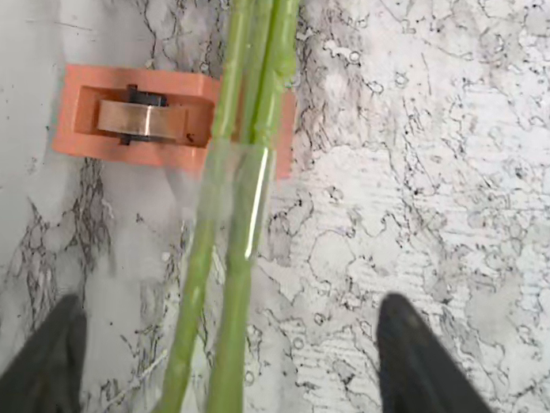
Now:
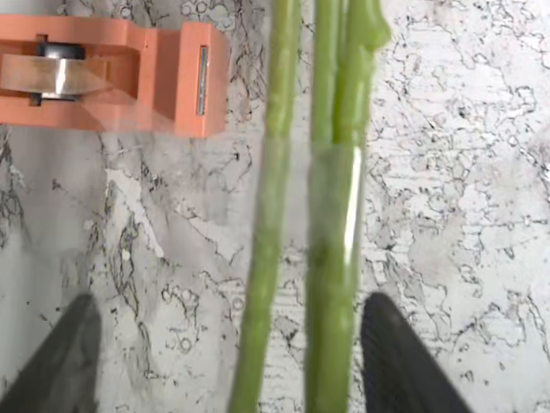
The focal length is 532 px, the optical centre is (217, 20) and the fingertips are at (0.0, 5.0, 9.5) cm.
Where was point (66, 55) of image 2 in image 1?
[152, 102]
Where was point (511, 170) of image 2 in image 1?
out of view
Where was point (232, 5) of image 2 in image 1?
[298, 64]
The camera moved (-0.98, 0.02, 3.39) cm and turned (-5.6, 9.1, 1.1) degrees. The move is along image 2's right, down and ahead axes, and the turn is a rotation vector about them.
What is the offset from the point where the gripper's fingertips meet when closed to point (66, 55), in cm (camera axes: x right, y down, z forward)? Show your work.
Match in image 1: (152, 102)
Lens distortion: small
Without the rotation = (152, 102) rotated by (5.6, -9.1, -1.1) degrees = (66, 53)
Parallax in y = 53 - 55 = -2 px, too small to triangulate
Depth by eye ~ 21.5 cm
Right of the camera = (x - centre x) * depth / focal length = (66 - 217) * 21.5 / 532 = -6.1 cm
Down from the camera = (y - centre y) * depth / focal length = (55 - 20) * 21.5 / 532 = 1.4 cm
Offset = (right, down, depth) - fingertips = (-6.1, 1.4, 21.5) - (0.0, 5.0, 9.5) = (-6.1, -3.6, 12.0) cm
Would the fingertips close on that exact spot? no
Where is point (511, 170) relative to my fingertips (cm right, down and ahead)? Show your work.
Match in image 1: out of view, so can't triangulate
Depth by eye ~ 23.7 cm
Right of the camera ~ 13.0 cm
Down from the camera ~ 6.2 cm
Offset = (right, down, depth) - fingertips = (13.0, 6.2, 23.7) - (0.0, 5.0, 9.5) = (13.0, 1.2, 14.2) cm
Would the fingertips close on that exact spot? no
